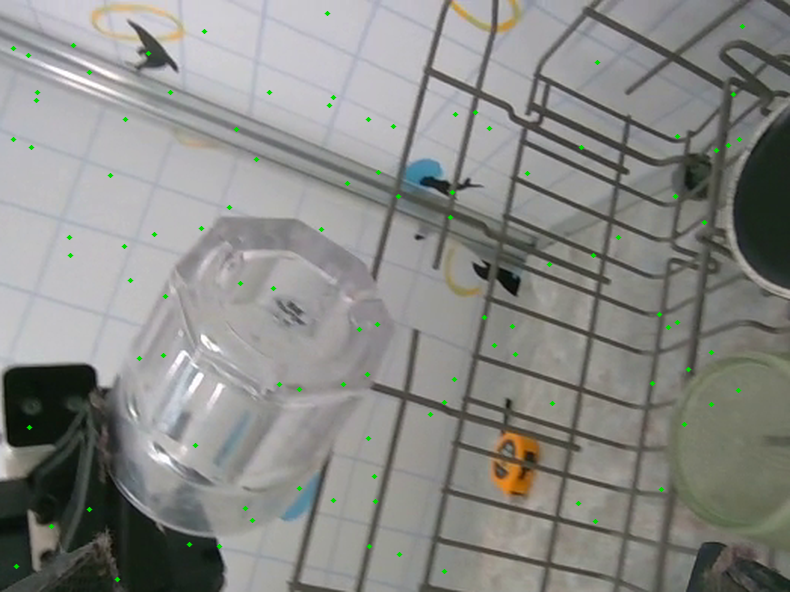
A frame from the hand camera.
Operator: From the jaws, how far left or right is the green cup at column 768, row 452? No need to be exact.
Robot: right by 111 mm
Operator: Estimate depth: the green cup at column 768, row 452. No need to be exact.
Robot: about 176 mm
